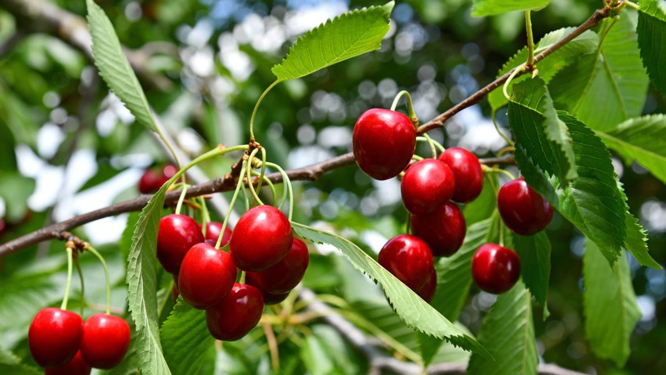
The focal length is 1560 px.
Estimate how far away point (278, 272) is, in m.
0.581
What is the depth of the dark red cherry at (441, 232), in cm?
60.9
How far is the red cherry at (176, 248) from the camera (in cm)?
59.7
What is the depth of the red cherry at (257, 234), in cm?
56.2
